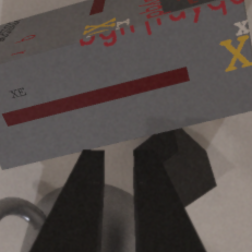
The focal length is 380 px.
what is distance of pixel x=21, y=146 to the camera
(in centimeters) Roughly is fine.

Somewhere near 16 cm.

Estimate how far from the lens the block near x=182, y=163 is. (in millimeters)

I'd estimate 202 mm.

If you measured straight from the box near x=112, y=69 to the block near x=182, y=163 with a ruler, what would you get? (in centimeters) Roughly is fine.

8 cm

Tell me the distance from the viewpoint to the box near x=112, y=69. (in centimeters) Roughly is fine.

14 cm, roughly.

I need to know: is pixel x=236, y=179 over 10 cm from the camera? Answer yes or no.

Yes.

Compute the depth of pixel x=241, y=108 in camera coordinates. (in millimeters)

Its depth is about 150 mm.

